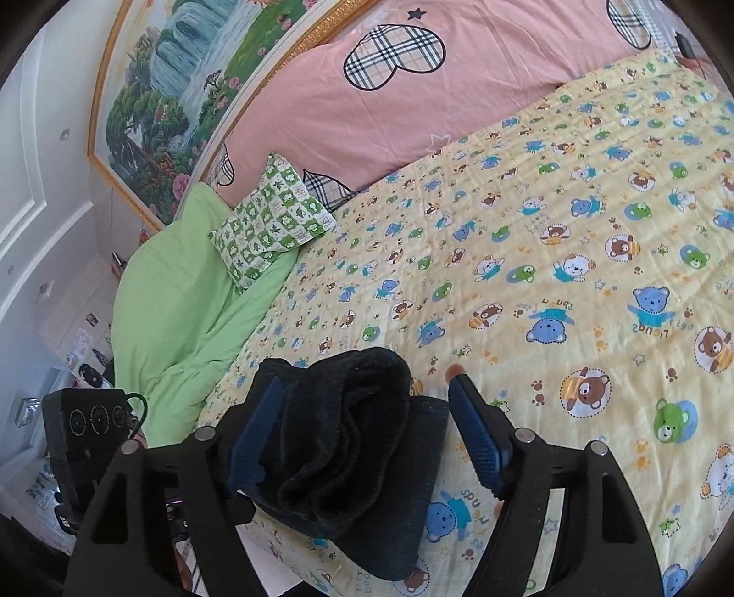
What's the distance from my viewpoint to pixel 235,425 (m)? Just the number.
0.08
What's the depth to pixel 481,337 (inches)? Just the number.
8
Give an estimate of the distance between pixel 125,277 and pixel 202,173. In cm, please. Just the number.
54
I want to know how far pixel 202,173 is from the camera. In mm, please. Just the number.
953
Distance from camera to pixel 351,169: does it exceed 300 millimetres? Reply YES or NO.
YES
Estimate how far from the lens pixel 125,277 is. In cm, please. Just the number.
70
